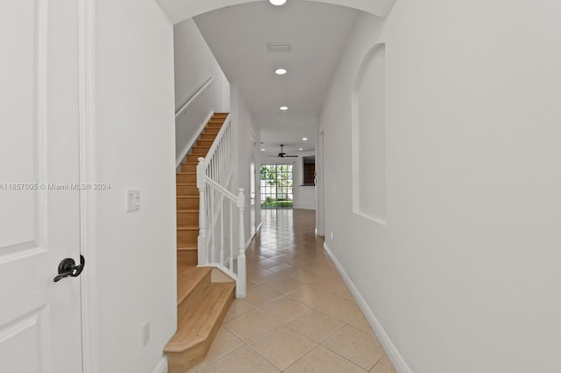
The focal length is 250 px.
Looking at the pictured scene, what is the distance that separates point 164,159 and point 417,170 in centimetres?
151

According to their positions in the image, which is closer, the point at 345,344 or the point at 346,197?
the point at 345,344

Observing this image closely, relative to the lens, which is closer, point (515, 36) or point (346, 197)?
point (515, 36)

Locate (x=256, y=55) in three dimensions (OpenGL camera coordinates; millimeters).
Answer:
(-288, 1609, -3120)

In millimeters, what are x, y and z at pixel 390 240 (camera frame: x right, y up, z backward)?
(759, -375, -1761)

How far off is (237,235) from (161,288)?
2.51 meters

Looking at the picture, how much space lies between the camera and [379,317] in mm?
1966

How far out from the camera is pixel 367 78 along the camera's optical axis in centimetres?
235

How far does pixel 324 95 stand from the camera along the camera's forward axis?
4433 mm

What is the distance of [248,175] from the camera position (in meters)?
5.16

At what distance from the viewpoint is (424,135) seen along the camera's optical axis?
4.31ft

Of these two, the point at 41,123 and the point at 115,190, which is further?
the point at 115,190

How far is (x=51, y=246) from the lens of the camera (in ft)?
2.91

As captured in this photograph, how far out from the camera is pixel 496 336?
2.93 feet

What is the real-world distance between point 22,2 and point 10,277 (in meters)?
0.84

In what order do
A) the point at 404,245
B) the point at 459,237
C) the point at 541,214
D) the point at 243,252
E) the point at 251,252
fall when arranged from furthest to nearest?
the point at 251,252, the point at 243,252, the point at 404,245, the point at 459,237, the point at 541,214

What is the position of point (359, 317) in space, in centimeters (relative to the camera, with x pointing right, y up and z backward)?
(71, -117, -226)

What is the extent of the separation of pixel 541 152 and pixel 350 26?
234cm

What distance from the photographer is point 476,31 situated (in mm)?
950

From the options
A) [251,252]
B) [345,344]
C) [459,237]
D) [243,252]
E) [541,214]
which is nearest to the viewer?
[541,214]

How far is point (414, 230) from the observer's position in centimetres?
143

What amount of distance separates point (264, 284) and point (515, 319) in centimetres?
252

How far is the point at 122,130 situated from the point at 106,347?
987 mm
